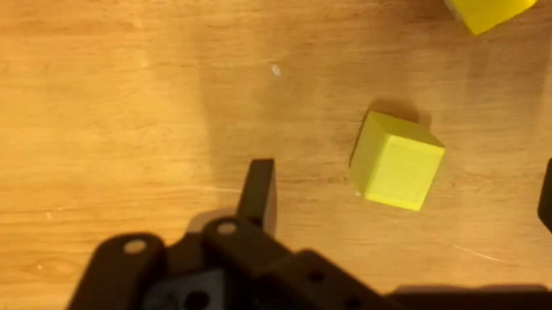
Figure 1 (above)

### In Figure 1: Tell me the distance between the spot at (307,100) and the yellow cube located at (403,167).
Approximately 5.7cm.

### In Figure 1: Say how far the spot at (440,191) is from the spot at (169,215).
Approximately 14.3cm.

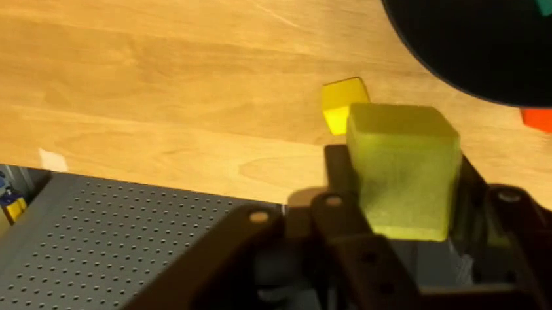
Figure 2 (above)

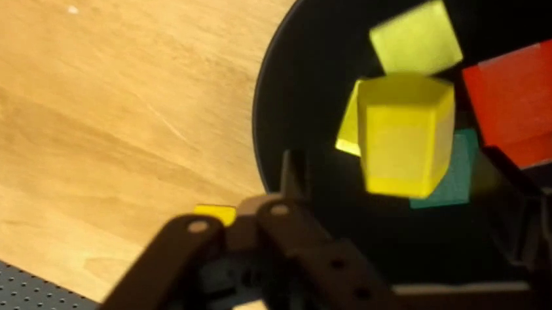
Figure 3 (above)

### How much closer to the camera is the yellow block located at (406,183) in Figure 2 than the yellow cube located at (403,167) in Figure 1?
7.1cm.

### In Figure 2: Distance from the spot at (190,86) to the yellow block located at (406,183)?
Approximately 25.4cm.

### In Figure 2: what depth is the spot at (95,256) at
Approximately 90.3cm.

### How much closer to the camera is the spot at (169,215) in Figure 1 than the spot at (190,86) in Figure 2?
10.4cm.

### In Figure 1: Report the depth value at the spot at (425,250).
Approximately 25.3cm.

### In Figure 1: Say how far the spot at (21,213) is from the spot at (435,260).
Approximately 22.4cm.

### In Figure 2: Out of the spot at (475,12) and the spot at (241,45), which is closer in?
The spot at (475,12).

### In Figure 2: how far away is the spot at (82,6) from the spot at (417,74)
Approximately 23.5cm.

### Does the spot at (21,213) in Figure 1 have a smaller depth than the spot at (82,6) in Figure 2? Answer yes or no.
Yes.

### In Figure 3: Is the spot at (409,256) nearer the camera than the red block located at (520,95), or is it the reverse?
The red block located at (520,95).

